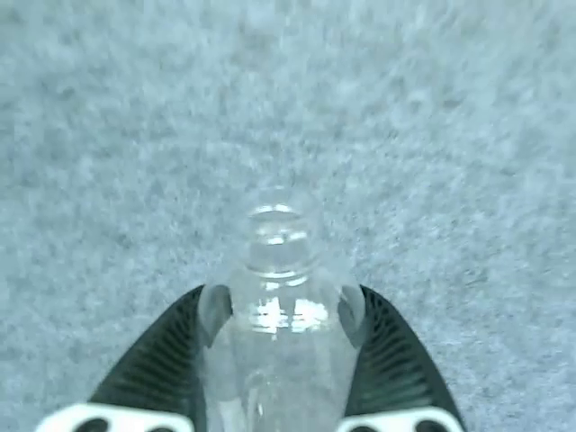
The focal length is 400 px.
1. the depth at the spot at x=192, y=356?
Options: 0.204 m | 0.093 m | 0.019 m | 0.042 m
0.093 m
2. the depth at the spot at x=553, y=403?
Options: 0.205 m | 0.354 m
0.205 m
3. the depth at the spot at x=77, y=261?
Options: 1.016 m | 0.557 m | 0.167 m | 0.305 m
0.167 m
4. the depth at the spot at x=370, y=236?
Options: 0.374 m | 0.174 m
0.174 m
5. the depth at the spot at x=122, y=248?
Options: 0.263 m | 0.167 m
0.167 m
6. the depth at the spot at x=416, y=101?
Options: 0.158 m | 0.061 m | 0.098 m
0.158 m
